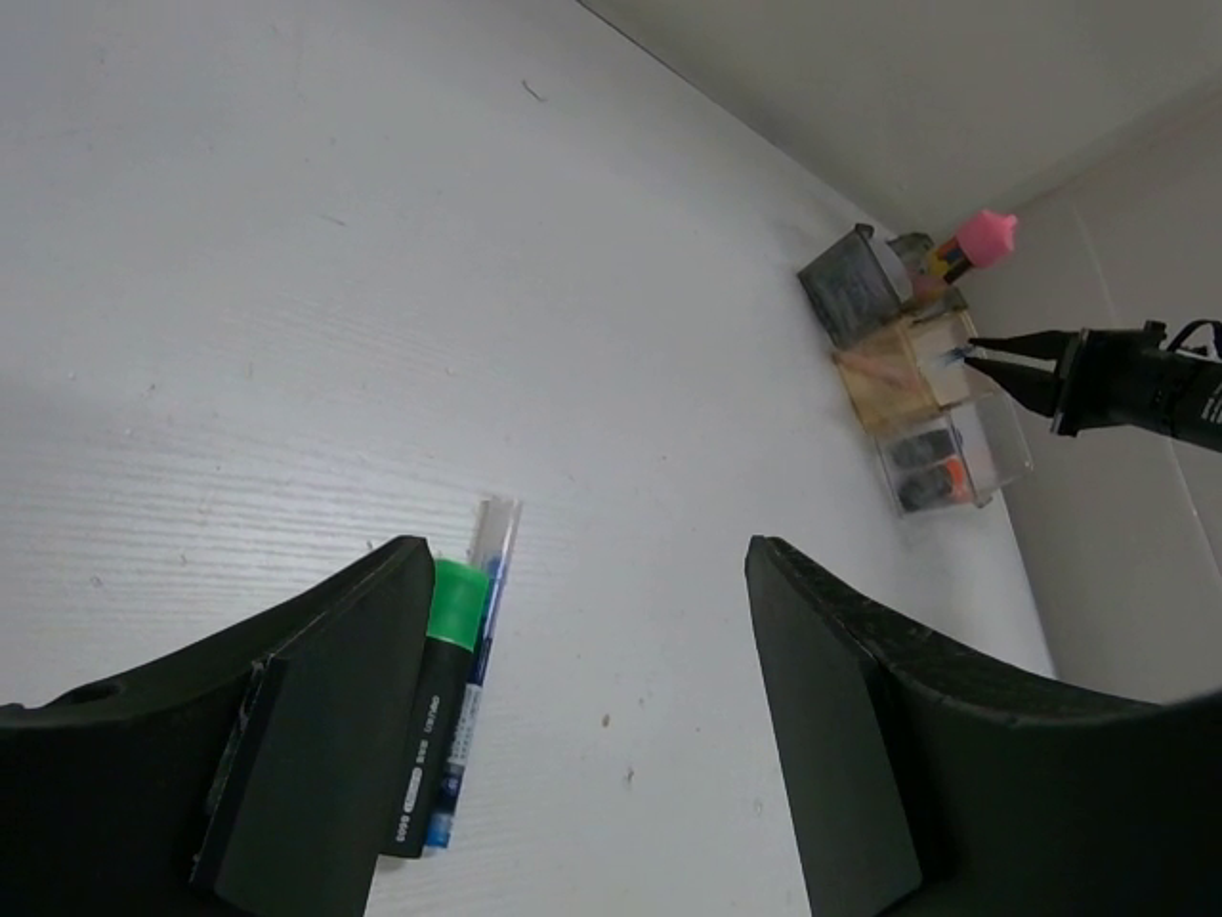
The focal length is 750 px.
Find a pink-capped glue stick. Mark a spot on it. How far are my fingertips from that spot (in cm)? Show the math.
Where the fingertips would meet: pixel (586, 551), depth ≈ 14.9 cm
Pink-capped glue stick: pixel (982, 243), depth ≈ 60.6 cm
Forward = object depth - fingertip depth = 60.6 - 14.9 = 45.7 cm
Right of the fingertips ≈ 30.5 cm
Down from the fingertips ≈ -20.1 cm
Total distance = √(forward² + right² + down²) = √(45.7² + 30.5² + (-20.1)²) = 58.5 cm
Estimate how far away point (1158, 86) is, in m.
0.69
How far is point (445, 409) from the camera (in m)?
0.33
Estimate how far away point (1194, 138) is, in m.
0.73
